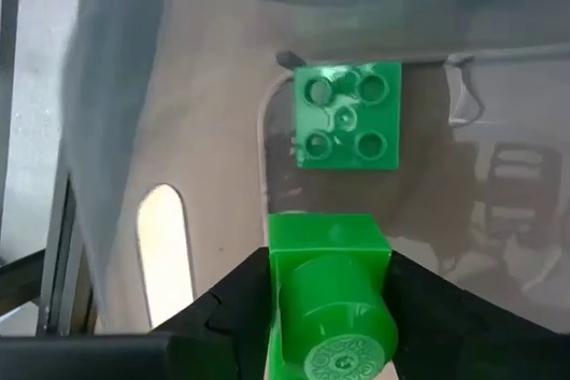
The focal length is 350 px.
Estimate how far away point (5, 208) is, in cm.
136.9
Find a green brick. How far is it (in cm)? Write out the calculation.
Position in the image: (347, 95)
Edges: (296, 116), (399, 116)
Apparent size = 399 - 296 = 103 px
Physical size ≈ 3.1 cm
Depth = focal length · physical size / apparent size = 350 · 3.1 / 103 = 10.5 cm
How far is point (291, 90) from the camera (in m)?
0.128
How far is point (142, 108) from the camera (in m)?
0.147
